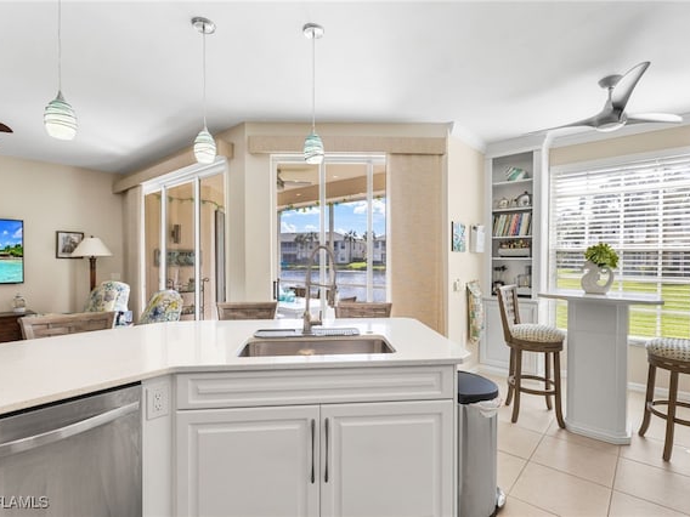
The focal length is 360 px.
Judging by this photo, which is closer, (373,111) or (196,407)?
(196,407)

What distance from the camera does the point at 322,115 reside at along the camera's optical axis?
11.2 ft

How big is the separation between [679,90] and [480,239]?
2.07m

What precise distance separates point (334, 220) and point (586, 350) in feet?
8.12

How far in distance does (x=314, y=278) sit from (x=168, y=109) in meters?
2.10

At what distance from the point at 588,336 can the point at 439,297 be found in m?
1.34

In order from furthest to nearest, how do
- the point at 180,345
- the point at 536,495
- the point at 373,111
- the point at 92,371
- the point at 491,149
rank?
the point at 491,149, the point at 373,111, the point at 536,495, the point at 180,345, the point at 92,371

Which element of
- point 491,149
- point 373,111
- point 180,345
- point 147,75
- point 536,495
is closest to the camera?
point 180,345

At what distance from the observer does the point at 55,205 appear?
5.21 meters

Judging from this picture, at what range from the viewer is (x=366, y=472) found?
4.72 feet

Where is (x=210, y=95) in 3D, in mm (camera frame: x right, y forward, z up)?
(-1107, 2982, 1354)

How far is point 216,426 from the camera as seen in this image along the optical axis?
138 centimetres

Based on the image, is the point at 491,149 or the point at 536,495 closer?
the point at 536,495

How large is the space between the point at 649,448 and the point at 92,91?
16.3 feet

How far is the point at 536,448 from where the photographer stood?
2483 millimetres

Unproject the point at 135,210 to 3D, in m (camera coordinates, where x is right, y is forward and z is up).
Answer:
(-3.13, 5.43, 0.72)

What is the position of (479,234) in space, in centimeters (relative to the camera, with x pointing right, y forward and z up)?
(156, 409, 28)

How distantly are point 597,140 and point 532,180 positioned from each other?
0.72m

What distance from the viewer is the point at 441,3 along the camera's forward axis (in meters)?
1.88

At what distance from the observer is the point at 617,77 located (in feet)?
8.44

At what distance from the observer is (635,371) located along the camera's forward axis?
11.7 ft

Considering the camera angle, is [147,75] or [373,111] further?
[373,111]

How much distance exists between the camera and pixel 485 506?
1.76m
